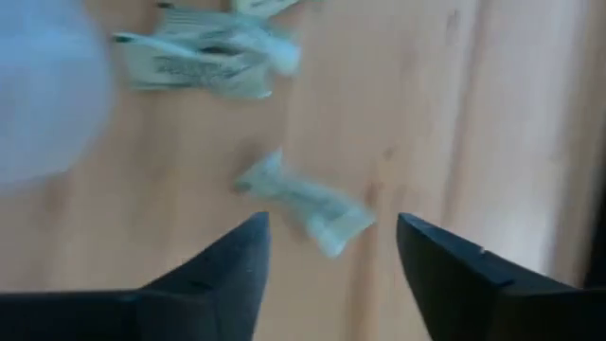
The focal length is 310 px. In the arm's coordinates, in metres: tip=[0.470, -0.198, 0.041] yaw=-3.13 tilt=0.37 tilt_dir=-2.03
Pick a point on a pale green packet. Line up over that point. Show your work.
Pale green packet: at (333, 216)
Spot straight below the gripper: (316, 207)
Error right in the picture ≈ 0.008 m
Error up in the picture ≈ -0.005 m
Picture right, in the arm's axes = (cos(yaw), sin(yaw)) = (cos(-3.13), sin(-3.13)) = (-1.000, -0.012)
Picture up, in the arm's axes = (-sin(yaw), cos(yaw)) = (0.012, -1.000)
Move = error right * picture right + error up * picture up = 0.008 * (-1.000, -0.012) + (-0.005) * (0.012, -1.000) = (-0.008, 0.005) m
Target = tip + move = (0.470, -0.198) + (-0.008, 0.005) = (0.462, -0.193) m
Length of the move = sqrt((-0.008)^2 + 0.005^2) = 0.009 m
Lined up to begin with (within 0.02 m)? 0.009 < 0.02, so yes
